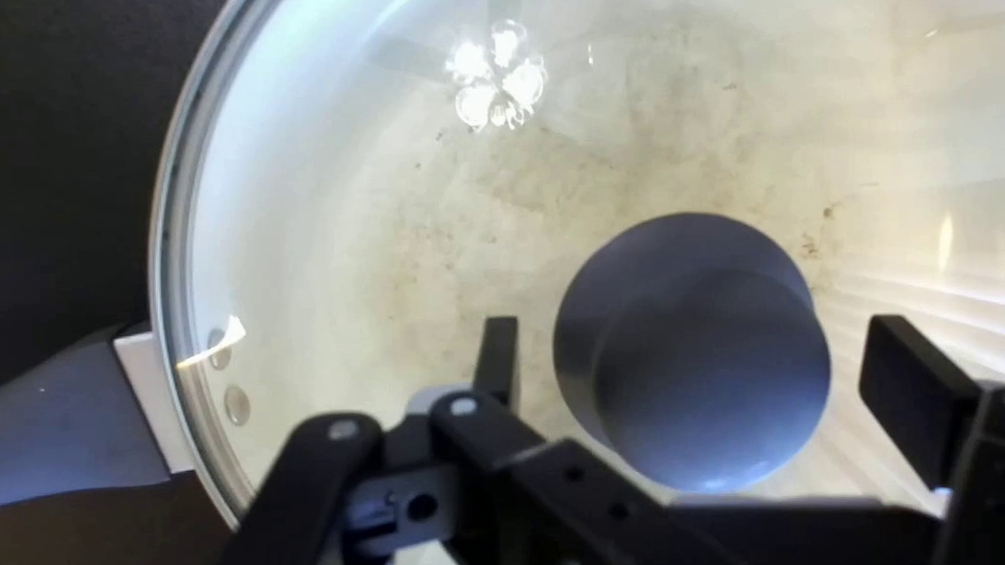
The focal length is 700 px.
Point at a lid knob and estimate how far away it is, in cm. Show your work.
Position in the image: (711, 382)
Opposite edges: (585, 262), (809, 438)
Size in pixels = √((809 - 585)² + (438 - 262)²) = 285 px
Physical size ≈ 6.5 cm
Distance from the camera = focal length · physical size / size in pixels = 700 · 6.5 / 285 = 16.0 cm
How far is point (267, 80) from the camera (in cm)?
19.7
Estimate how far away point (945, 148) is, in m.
0.242
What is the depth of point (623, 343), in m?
0.155
